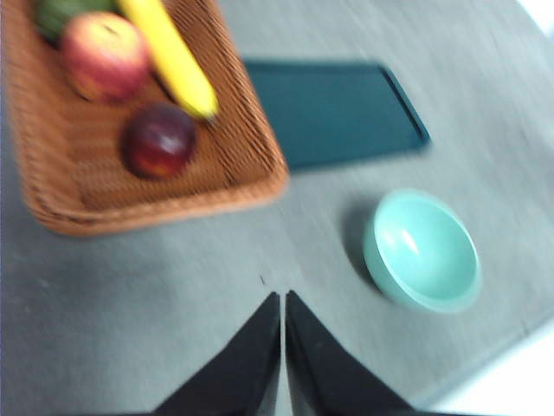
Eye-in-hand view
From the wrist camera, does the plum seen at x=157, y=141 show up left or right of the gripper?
left
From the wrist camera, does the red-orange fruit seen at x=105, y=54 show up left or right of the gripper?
left
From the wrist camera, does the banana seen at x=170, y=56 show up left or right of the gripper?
left
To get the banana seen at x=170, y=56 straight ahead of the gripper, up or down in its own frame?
up
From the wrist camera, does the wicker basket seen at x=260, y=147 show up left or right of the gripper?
left
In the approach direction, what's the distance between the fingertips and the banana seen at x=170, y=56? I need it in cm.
29.5 cm
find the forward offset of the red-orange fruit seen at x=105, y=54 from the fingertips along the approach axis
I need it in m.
0.237 m
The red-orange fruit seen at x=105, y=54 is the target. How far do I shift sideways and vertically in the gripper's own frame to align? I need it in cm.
14.5 cm left; 7.6 cm up
